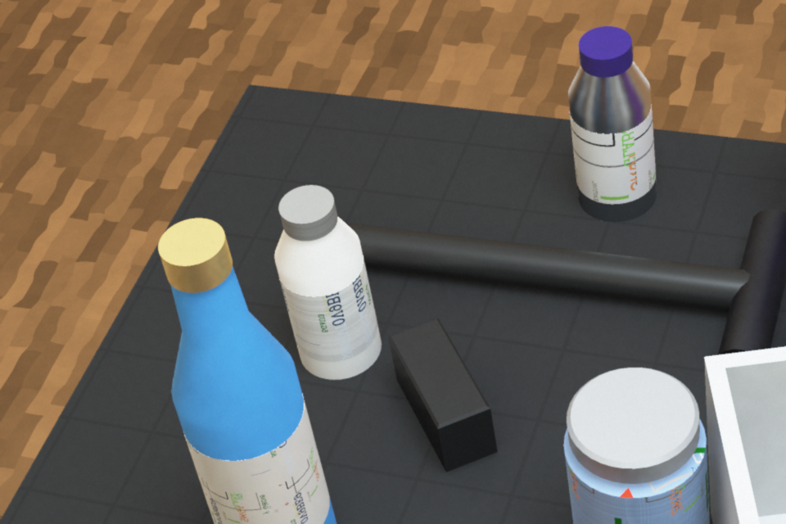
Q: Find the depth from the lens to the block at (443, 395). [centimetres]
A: 101.5 cm.
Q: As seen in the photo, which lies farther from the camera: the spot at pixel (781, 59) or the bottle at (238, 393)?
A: The spot at pixel (781, 59).
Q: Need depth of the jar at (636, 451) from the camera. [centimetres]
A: 86.5 cm.
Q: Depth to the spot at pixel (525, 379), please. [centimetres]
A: 106.7 cm.
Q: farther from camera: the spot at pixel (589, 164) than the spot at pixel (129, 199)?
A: No.
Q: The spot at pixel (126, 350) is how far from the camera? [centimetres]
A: 112.8 cm.
